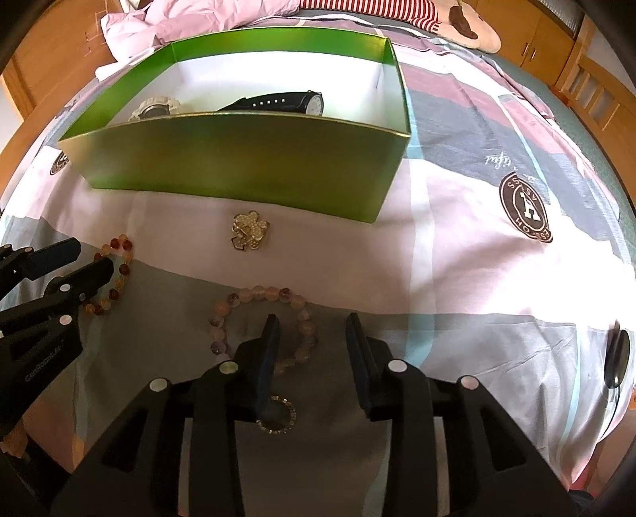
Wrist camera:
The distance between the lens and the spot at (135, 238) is 5.7 inches.
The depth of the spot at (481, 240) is 6.1 inches.
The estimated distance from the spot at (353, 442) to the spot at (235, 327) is 3.6 inches.
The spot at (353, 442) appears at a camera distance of 4.0 inches.
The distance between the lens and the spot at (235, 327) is 4.9 inches.
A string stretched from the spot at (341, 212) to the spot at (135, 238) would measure 5.9 inches.
